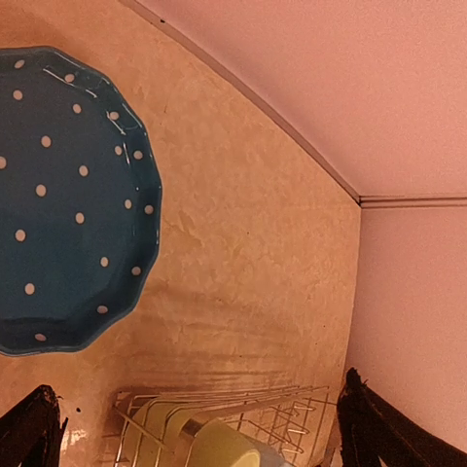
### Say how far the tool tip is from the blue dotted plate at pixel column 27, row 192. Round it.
16cm

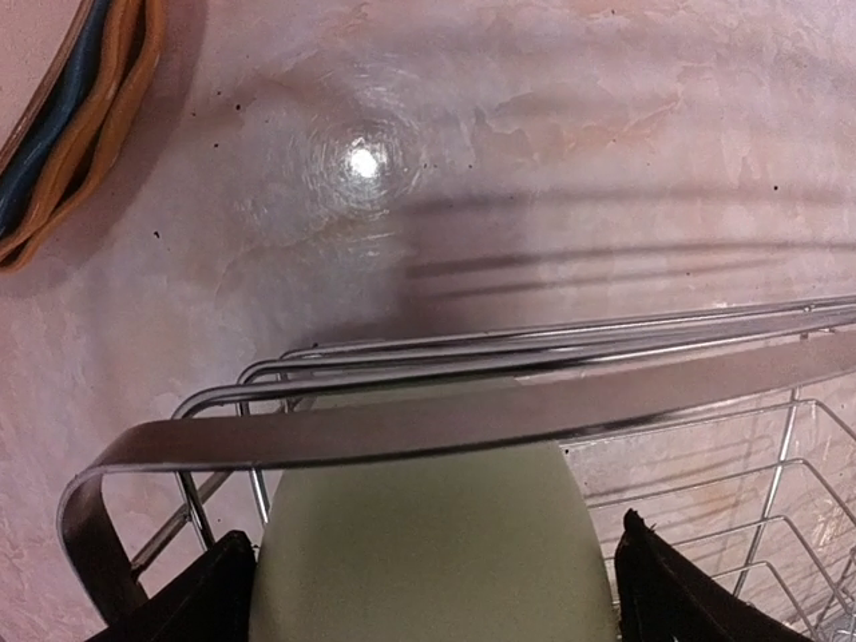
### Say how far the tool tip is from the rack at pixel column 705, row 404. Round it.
7cm

